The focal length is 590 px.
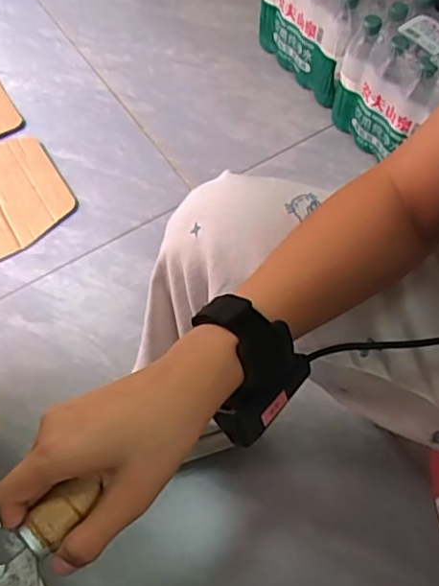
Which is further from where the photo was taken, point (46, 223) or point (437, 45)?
point (46, 223)

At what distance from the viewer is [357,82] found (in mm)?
994

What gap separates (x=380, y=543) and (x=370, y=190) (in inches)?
21.81

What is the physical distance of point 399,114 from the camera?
94.8cm

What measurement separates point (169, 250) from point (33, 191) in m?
0.670

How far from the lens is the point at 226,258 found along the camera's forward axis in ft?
1.407

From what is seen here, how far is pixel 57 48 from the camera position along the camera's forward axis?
4.054ft

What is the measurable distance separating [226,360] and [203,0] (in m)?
1.199

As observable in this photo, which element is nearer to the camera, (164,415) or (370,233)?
(164,415)

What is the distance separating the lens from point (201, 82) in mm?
1178

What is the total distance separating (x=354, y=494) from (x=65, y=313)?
19.97 inches

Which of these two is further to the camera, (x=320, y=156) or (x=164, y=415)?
(x=320, y=156)

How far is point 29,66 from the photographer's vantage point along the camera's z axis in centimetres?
121.5

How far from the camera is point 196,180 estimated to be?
1.070 m

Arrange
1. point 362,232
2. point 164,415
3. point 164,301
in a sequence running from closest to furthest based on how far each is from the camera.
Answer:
point 164,415
point 362,232
point 164,301

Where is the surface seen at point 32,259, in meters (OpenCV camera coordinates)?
(-0.311, -0.056, 1.001)

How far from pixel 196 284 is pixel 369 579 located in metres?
0.510

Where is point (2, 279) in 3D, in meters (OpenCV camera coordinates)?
(-0.352, -0.023, 0.982)

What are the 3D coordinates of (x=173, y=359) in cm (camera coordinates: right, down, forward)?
(-2.7, 3.8, 34.5)

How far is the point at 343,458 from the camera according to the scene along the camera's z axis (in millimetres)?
823

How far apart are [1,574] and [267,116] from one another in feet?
3.191

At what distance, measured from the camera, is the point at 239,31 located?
1258 mm

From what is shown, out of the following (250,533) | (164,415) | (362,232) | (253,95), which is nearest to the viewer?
(164,415)
